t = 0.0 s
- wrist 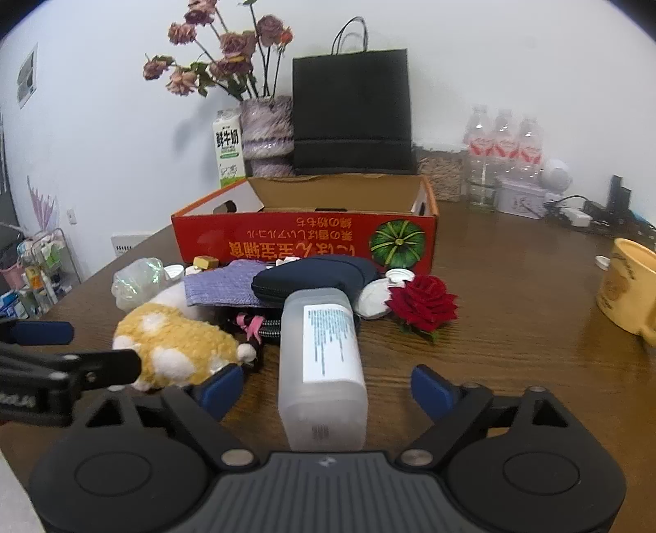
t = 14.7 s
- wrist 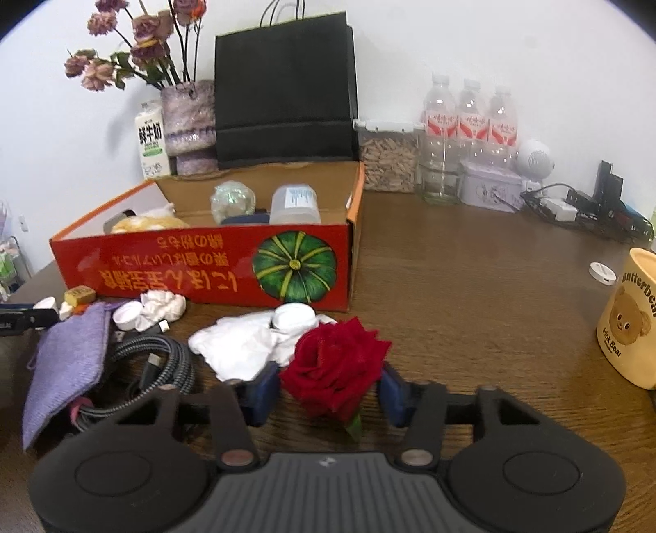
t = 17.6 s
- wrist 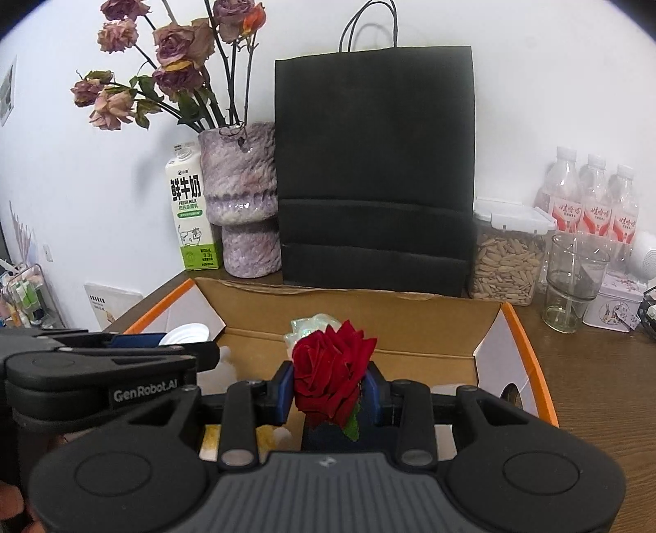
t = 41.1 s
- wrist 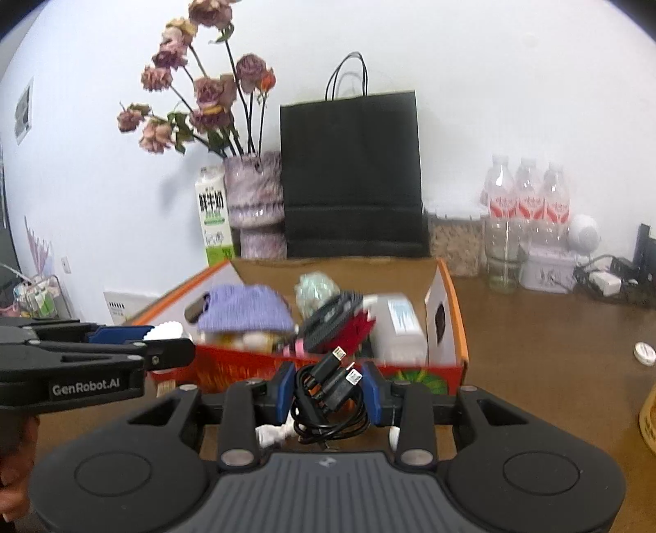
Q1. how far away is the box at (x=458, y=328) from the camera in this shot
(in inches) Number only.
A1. 10

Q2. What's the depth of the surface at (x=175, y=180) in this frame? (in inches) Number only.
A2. 29

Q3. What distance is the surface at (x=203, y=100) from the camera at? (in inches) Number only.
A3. 16

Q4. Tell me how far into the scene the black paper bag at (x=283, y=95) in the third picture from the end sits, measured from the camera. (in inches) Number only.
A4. 17

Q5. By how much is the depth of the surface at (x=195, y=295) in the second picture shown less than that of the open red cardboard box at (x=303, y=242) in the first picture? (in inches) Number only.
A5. 4

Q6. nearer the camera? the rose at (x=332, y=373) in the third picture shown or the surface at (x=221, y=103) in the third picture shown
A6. rose at (x=332, y=373) in the third picture shown

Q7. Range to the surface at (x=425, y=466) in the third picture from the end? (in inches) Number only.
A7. 2

